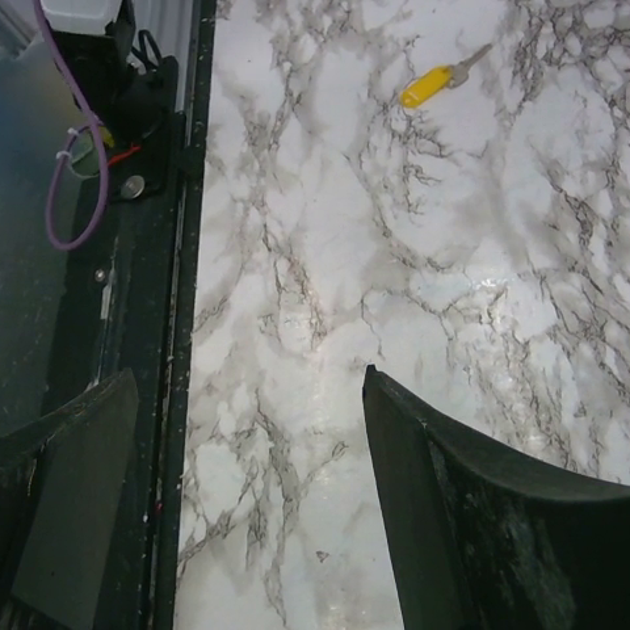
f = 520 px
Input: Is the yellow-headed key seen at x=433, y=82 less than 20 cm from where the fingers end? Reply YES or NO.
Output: NO
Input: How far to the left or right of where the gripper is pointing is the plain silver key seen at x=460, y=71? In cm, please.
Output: right: 17.3 cm
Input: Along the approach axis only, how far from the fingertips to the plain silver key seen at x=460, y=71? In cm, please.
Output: 36.6 cm
